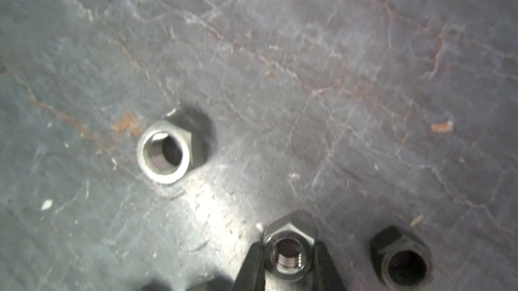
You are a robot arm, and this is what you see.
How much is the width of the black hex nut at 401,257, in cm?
2.2 centimetres
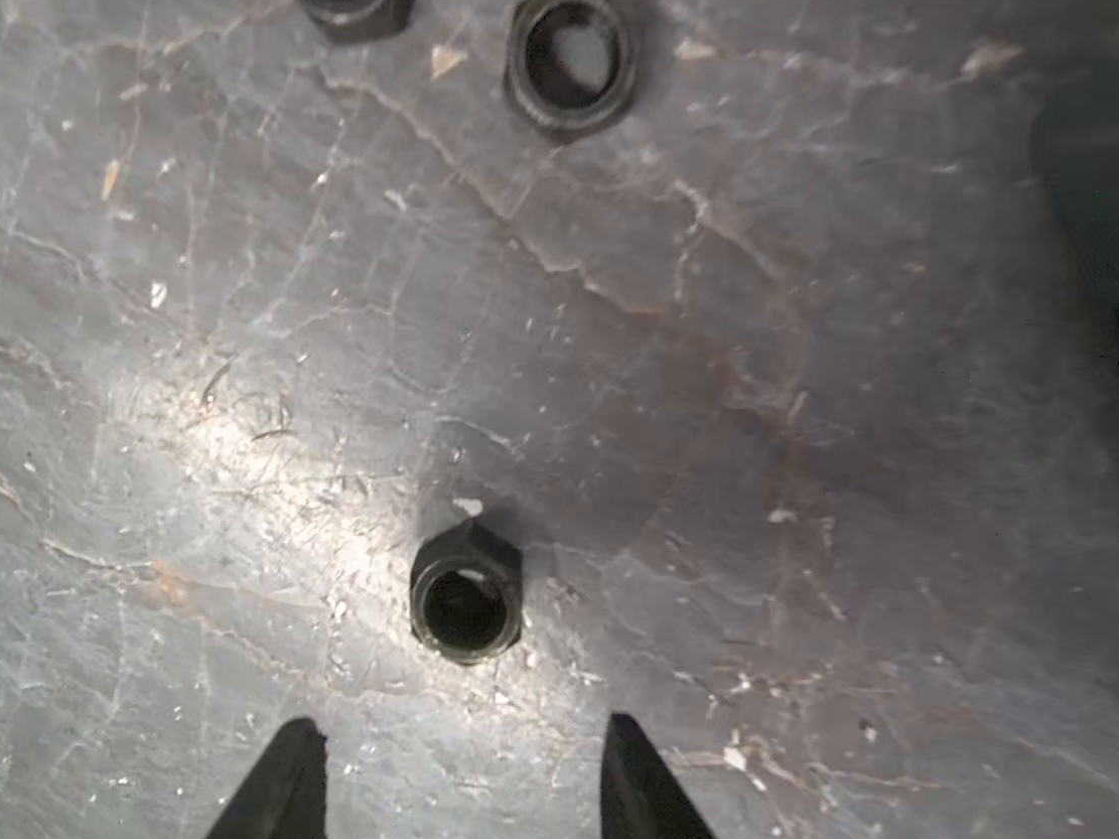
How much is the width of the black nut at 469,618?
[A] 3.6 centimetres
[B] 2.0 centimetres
B
